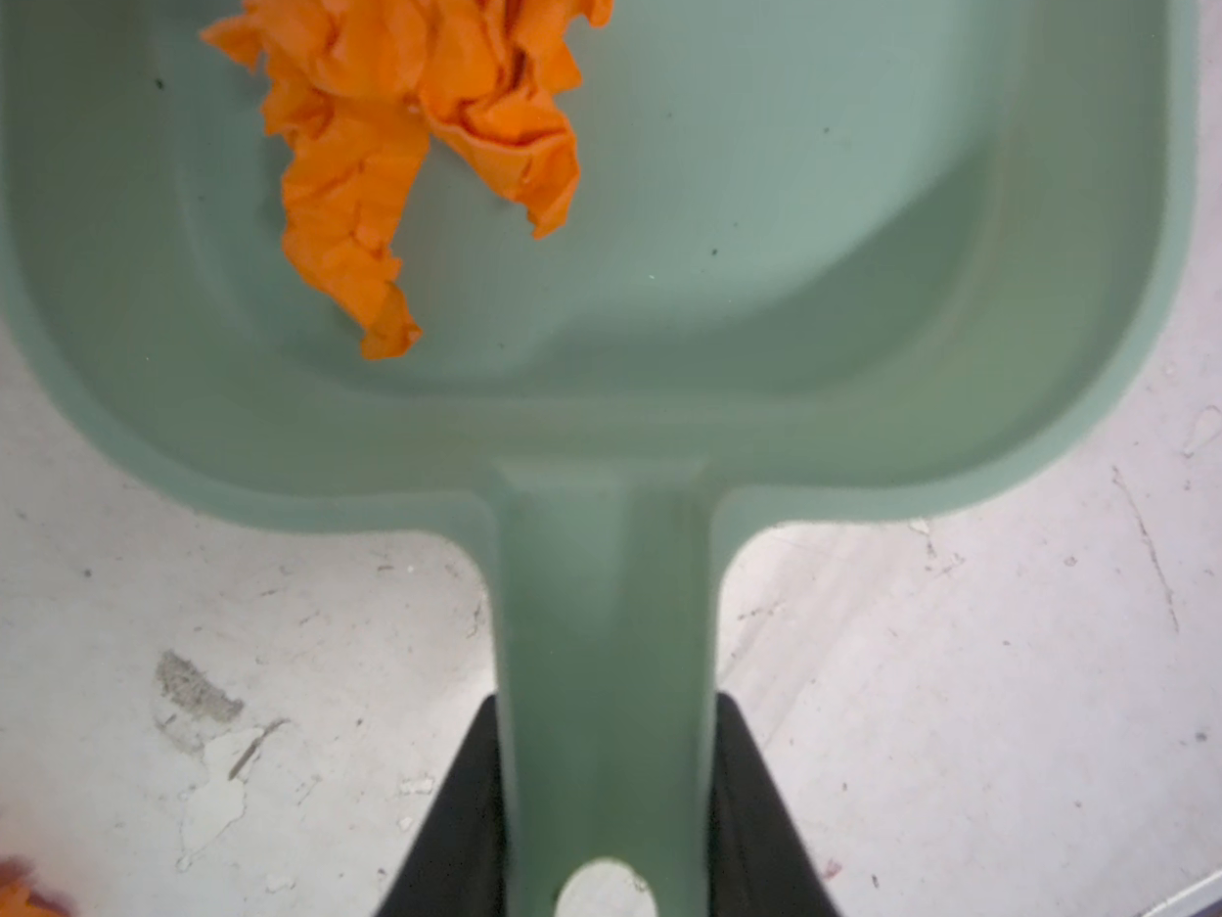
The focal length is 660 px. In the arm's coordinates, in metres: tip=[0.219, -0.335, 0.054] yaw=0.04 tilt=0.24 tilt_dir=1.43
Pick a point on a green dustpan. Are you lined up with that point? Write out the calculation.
Green dustpan: pixel (807, 137)
Going straight down, the gripper lands at: (605, 742)
Offset right in the image ≈ 0.032 m
Offset up in the image ≈ 0.079 m
Image right, in the arm's axes = (cos(yaw), sin(yaw)) = (cos(0.04), sin(0.04)) = (0.999, 0.040)
Image up, in the arm's axes = (-sin(yaw), cos(yaw)) = (-0.040, 0.999)
Move = offset right × image right + offset up × image up = 0.032 × (0.999, 0.040) + 0.079 × (-0.040, 0.999) = (0.029, 0.080) m
Target = tip + move = (0.219, -0.335) + (0.029, 0.080) = (0.248, -0.255) m
Length of the move = √(0.029² + 0.080²) = 0.085 m
Lined up (within 0.02 m)? 0.085 ≥ 0.02, so no
